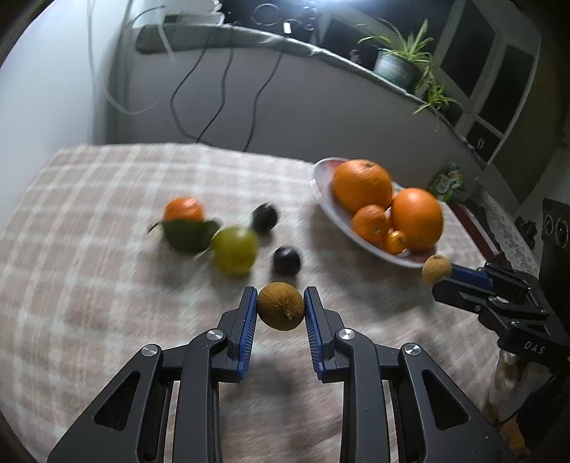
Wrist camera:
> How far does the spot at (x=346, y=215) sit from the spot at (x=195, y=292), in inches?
7.2 in
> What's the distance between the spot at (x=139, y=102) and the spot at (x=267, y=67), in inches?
12.8 in
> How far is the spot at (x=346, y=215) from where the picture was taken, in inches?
9.6 in
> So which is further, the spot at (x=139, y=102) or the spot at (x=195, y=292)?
The spot at (x=139, y=102)
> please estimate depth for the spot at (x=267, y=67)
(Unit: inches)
15.7 in
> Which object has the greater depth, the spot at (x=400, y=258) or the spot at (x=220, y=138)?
The spot at (x=220, y=138)
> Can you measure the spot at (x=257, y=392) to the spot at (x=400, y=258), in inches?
7.0 in
